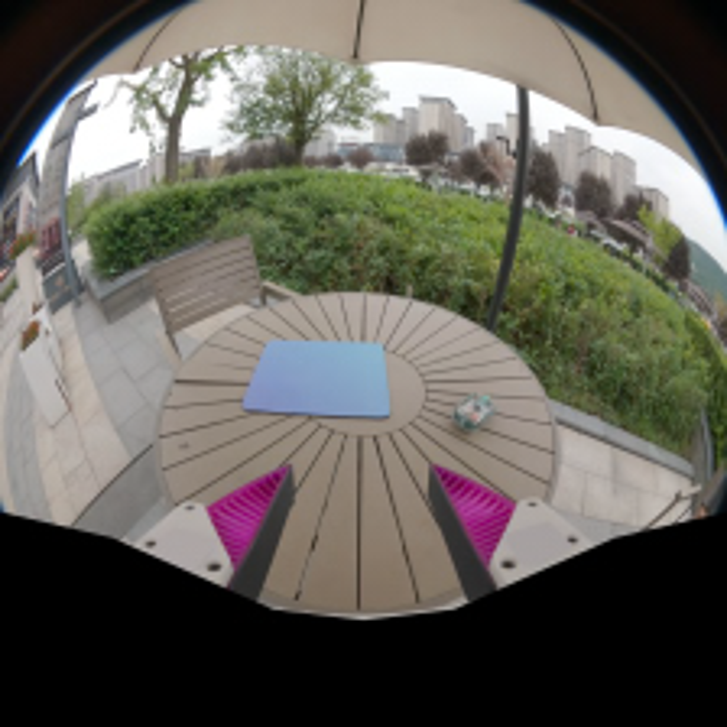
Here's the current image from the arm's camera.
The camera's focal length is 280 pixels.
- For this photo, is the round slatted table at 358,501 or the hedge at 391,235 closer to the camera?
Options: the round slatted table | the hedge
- the round slatted table
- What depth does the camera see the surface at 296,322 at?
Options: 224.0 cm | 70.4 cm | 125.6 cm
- 70.4 cm
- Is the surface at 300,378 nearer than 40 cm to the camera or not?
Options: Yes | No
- No
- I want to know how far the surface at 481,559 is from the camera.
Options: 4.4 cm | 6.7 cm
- 6.7 cm
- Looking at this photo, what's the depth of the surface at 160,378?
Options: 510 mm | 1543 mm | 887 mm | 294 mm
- 1543 mm
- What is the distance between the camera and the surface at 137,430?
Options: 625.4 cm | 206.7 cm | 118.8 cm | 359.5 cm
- 118.8 cm
